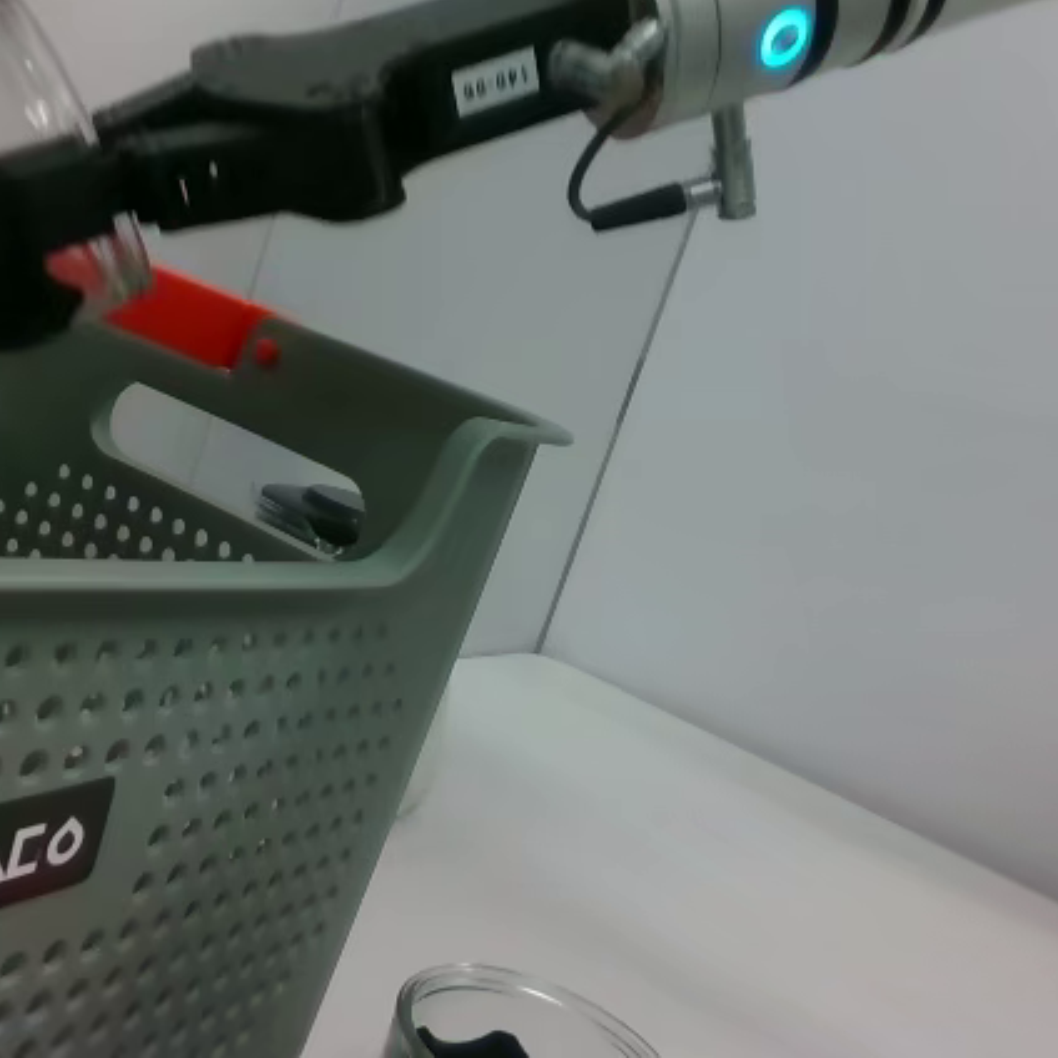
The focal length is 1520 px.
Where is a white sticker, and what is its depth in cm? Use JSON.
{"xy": [482, 86], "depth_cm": 37.6}
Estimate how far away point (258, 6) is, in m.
0.611
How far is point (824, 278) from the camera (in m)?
0.925
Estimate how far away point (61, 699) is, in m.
0.264
